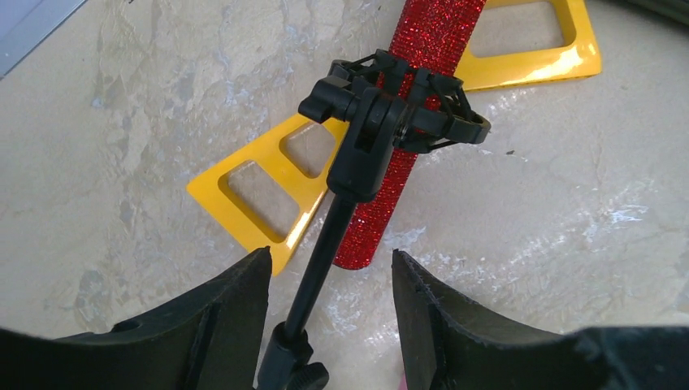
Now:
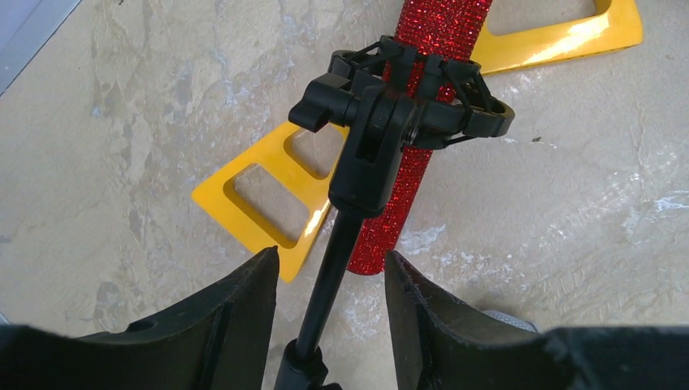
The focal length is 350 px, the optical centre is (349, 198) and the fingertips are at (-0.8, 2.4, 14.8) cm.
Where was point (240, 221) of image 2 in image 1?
[232, 215]
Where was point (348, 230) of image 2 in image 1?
[341, 216]
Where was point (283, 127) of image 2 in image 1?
[279, 128]
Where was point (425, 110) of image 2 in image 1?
[414, 112]
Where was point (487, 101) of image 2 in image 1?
[468, 112]
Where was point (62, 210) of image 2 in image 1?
[52, 196]
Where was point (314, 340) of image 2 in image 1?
[300, 324]
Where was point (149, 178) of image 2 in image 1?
[144, 169]
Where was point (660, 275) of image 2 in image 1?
[615, 280]
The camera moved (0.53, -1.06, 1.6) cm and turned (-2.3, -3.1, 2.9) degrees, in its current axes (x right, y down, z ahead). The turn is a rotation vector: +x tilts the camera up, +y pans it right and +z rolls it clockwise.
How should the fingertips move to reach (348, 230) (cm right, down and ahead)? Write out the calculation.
Same point in image 1: (341, 216)
Lens distortion: small
Corrected for the turn = (341, 216) rotated by (2.3, 3.1, -2.9) degrees = (360, 202)
Parallax in y = 202 - 230 = -28 px
Pixels from centre = 202 - 198 = 4 px
Depth = (focal length * move down - pixels from centre * move ahead) / parallax = (350 * (-1.06) - 4 * 1.6) / (-28) = (-371 - 6.4) / (-28) = -377.4 / (-28) = 13.5 cm
Right of the camera = (x - centre x) * depth / focal length = (348 - 349) * 13.5 / 350 = 0.0 cm
Down from the camera = (y - centre y) * depth / focal length = (230 - 198) * 13.5 / 350 = 1.2 cm
From the fingertips = (right, down, depth) - fingertips = (0.0, 1.2, 13.5) - (-0.8, 2.4, 14.8) = (0.8, -1.2, -1.3) cm
Between the fingers? maybe
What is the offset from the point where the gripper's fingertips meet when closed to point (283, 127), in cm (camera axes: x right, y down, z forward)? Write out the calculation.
Same point in image 1: (279, 128)
Lens distortion: small, but the parallax is too slight for a reliable depth
Depth ≈ 22.9 cm
Right of the camera = (x - centre x) * depth / focal length = (283 - 349) * 22.9 / 350 = -4.3 cm
Down from the camera = (y - centre y) * depth / focal length = (127 - 198) * 22.9 / 350 = -4.6 cm
From the fingertips = (right, down, depth) - fingertips = (-4.3, -4.6, 22.9) - (-0.8, 2.4, 14.8) = (-3.5, -7.0, 8.1) cm
Between the fingers? no
